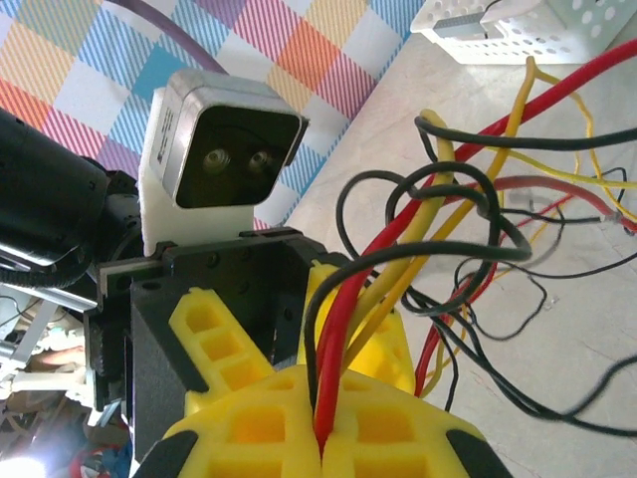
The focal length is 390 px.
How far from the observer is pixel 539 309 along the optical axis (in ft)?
0.871

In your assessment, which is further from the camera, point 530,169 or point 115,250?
point 530,169

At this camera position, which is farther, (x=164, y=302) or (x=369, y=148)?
(x=369, y=148)

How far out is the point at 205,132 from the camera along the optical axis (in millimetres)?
125

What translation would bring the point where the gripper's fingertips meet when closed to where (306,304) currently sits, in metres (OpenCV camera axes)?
(-0.005, -0.009, 0.070)

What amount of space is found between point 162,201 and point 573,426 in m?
0.247

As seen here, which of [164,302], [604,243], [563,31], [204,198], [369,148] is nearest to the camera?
[164,302]

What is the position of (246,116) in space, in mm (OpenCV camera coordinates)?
(-22, -41, 129)

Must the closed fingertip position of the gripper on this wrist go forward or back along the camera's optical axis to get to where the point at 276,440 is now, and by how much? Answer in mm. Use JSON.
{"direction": "back", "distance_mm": 18}

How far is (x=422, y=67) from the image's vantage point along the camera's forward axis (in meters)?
0.574

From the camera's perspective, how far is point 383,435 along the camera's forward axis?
0.232 feet

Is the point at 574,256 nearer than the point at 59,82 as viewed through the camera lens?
Yes

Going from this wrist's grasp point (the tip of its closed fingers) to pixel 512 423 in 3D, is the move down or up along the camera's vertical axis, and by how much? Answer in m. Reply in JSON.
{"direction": "down", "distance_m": 0.081}

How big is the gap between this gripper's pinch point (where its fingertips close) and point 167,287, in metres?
0.065

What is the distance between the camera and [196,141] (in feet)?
0.410

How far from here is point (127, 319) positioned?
145 mm

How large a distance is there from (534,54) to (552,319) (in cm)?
24.5

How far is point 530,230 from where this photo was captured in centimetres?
30.0

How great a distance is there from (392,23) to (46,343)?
1.188m

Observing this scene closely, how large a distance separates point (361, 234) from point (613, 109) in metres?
0.282

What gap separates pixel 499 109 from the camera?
0.392 meters

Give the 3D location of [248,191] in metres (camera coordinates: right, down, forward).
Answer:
(-0.026, -0.019, 0.156)

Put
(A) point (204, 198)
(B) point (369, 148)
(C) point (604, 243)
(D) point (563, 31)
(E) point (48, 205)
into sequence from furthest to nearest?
(B) point (369, 148) > (D) point (563, 31) > (C) point (604, 243) > (E) point (48, 205) > (A) point (204, 198)

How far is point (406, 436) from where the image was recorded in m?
0.066

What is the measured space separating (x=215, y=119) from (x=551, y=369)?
0.805 feet

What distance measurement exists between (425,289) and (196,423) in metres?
0.323

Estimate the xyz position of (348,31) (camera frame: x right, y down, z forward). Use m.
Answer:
(0.062, -0.373, 0.694)
